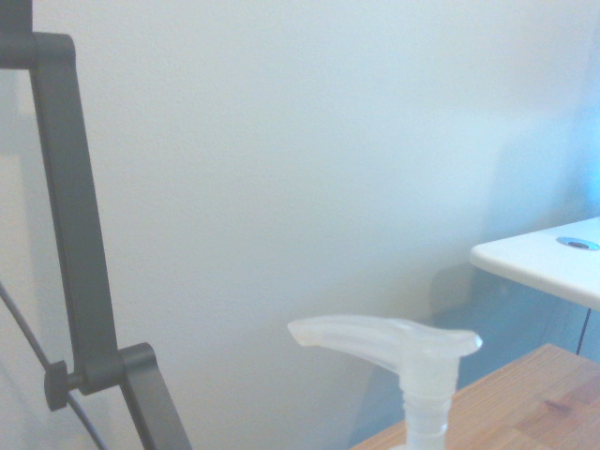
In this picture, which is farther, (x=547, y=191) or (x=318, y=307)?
(x=547, y=191)

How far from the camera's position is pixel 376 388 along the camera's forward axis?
102.1 centimetres

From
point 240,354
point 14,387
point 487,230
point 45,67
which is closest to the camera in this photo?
point 45,67

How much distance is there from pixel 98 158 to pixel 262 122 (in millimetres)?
206

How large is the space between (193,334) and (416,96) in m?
0.481

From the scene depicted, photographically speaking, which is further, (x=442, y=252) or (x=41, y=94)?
(x=442, y=252)

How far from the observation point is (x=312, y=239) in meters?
0.818

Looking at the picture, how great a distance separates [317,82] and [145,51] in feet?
0.770

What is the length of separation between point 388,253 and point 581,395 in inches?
17.45

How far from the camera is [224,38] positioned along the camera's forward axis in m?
0.645

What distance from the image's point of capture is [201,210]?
0.689 metres

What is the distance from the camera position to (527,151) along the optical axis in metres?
1.098

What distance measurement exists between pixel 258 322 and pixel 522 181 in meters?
0.632

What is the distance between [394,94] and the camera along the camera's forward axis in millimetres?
834

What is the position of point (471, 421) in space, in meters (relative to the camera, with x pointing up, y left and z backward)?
(-0.151, -0.138, -0.456)

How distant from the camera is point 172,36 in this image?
0.609 meters

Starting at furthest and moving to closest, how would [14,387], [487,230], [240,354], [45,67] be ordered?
[487,230] → [240,354] → [14,387] → [45,67]

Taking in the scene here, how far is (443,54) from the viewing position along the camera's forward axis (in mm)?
874

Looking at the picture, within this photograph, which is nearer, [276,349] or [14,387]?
[14,387]

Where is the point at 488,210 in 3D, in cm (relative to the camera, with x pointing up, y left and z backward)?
(4.0, -36.2, -107.7)

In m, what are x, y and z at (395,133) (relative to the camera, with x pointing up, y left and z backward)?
(0.149, -0.148, -0.860)

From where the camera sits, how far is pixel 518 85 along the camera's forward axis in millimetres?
1017

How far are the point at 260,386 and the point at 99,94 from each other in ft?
1.554
